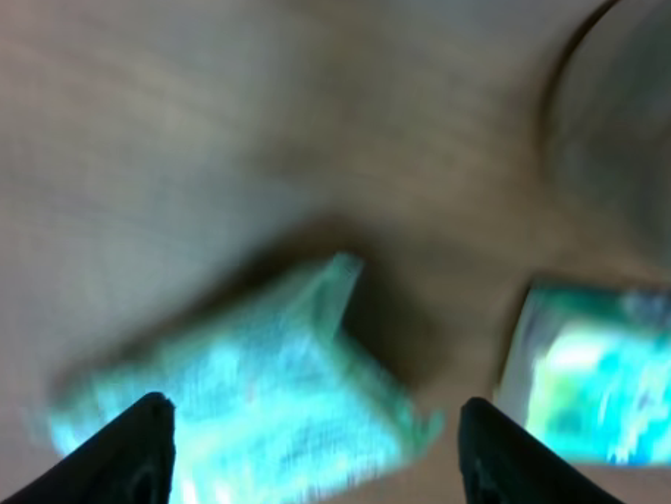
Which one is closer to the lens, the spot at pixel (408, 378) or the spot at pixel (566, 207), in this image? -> the spot at pixel (566, 207)
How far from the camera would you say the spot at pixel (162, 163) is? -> 133 millimetres
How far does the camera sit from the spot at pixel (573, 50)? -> 121 millimetres
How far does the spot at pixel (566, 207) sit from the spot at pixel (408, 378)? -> 78 millimetres
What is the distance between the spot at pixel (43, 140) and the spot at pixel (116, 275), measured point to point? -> 45 millimetres
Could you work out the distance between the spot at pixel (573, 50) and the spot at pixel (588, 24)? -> 7 millimetres
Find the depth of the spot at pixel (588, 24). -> 118 millimetres
